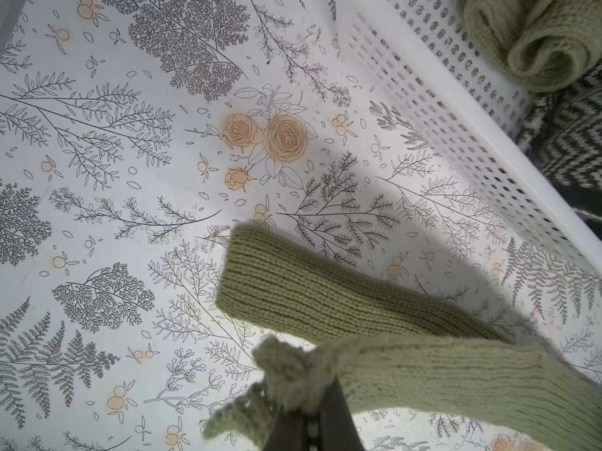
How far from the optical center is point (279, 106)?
0.754ft

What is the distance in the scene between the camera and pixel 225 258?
0.230 metres

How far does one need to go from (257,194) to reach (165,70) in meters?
0.122

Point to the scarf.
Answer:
(432, 375)

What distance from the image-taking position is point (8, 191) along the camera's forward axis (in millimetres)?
209

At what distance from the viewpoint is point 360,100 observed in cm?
23.8

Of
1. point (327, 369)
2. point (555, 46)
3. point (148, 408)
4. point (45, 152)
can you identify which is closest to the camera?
point (327, 369)

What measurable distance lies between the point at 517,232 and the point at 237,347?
0.302m

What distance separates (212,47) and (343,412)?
258 millimetres

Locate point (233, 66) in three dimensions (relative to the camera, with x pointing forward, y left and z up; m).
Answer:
(0.223, 0.059, 0.129)

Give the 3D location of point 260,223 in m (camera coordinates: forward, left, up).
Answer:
(0.234, 0.037, 0.001)

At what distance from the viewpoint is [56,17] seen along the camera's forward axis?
0.674 feet

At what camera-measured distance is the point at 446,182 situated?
9.96 inches

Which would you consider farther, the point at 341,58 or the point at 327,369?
the point at 341,58

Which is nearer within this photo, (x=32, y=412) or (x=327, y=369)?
(x=327, y=369)

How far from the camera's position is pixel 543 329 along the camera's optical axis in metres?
0.276

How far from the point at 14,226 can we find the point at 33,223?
0.043ft

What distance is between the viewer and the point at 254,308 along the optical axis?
0.228m
